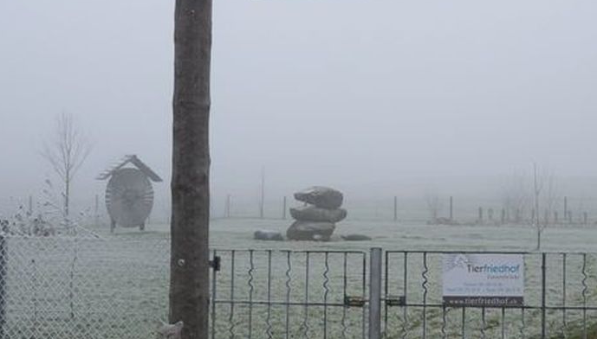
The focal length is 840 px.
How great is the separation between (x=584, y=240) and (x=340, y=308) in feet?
71.6

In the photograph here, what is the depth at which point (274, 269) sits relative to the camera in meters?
19.7

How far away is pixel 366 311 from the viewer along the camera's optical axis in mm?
8379

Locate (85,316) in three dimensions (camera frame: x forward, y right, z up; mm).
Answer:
(12198, -2860, -2011)

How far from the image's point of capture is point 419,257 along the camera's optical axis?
23.2 metres

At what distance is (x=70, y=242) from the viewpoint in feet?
30.7

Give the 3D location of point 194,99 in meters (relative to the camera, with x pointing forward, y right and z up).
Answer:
(7.03, -0.82, 0.57)

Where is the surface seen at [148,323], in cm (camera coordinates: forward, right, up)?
(1157, -192, -203)

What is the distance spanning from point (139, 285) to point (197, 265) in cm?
849

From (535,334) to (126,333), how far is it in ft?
17.1

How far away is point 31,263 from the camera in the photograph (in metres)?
9.58

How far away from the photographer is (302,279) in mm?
17867

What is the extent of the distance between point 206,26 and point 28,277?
4.16m

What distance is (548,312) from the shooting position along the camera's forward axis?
42.9 ft

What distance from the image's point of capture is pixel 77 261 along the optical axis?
32.5 feet

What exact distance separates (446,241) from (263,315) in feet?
59.1

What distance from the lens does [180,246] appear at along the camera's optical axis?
279 inches
